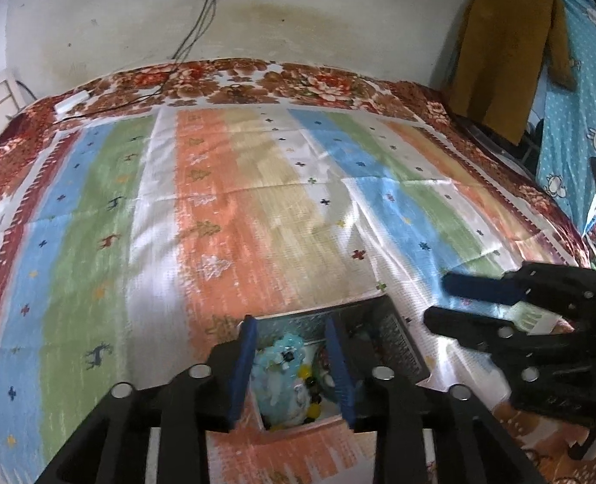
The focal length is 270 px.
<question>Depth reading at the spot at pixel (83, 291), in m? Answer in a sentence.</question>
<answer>The z-distance from the camera to the spot at pixel (83, 291) is 0.231 metres.</answer>
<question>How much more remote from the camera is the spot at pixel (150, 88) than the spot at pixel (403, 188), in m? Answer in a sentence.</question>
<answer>From the camera, the spot at pixel (150, 88) is more distant than the spot at pixel (403, 188) by 0.182 metres.</answer>
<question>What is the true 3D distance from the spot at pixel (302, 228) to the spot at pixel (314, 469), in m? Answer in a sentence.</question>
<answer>A string stretched from the spot at pixel (302, 228) to the spot at pixel (314, 469) would measure 0.298 metres.</answer>
